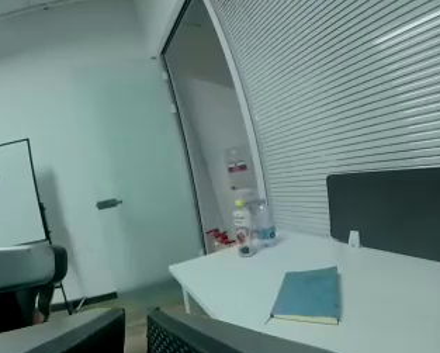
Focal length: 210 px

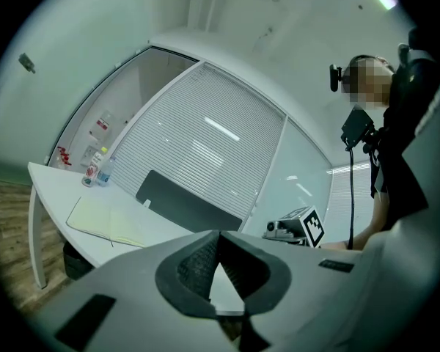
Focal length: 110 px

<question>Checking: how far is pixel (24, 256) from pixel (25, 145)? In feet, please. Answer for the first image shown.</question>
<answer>Approximately 6.1 feet.</answer>
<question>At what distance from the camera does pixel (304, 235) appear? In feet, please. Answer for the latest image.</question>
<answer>Approximately 0.4 feet.</answer>
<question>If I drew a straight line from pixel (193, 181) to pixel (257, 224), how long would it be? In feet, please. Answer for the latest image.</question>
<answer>It comes to 2.2 feet.</answer>
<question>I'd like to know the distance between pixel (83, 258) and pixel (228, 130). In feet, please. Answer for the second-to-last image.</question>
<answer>approx 7.0 feet</answer>
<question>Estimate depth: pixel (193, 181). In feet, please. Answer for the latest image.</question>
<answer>That's 2.7 feet.</answer>
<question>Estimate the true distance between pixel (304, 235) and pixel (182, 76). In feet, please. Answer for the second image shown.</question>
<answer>I get 4.8 feet.</answer>
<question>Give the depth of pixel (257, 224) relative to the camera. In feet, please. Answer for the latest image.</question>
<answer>Estimated at 3.0 feet.</answer>
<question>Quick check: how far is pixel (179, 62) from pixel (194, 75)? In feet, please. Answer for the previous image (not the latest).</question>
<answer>Estimated: 0.8 feet.</answer>
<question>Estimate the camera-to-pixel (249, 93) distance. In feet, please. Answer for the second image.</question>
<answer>Looks like 3.7 feet.</answer>
